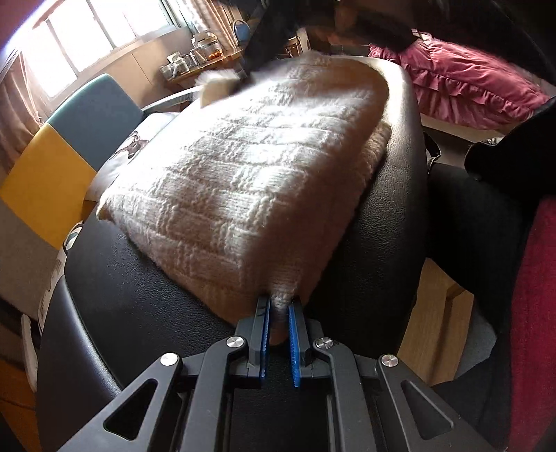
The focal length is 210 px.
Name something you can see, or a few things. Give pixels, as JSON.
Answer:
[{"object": "yellow-and-teal chair", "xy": [70, 153]}, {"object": "bright window", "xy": [87, 45]}]

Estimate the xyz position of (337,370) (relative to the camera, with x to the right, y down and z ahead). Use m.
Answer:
(0.020, 0.043, 0.061)

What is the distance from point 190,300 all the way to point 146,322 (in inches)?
2.47

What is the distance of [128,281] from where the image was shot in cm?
20.8

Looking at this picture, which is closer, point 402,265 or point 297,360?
point 297,360

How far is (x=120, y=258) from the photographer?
0.761 feet

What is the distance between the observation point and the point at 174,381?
54mm

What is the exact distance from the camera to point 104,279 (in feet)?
0.740

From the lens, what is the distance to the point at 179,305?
0.571 ft

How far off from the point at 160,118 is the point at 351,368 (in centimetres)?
102.9

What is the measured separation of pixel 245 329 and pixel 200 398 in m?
0.043

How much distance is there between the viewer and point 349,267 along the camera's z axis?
0.498ft

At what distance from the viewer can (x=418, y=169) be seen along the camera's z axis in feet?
0.594

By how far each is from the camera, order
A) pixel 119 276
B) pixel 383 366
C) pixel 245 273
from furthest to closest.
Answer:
pixel 119 276, pixel 245 273, pixel 383 366

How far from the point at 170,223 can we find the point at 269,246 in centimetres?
7.1

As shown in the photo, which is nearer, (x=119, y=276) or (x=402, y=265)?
(x=402, y=265)

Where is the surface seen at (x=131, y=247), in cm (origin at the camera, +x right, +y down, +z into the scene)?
(-19.1, 0.6, 23.4)

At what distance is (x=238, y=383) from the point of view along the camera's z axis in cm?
6.4
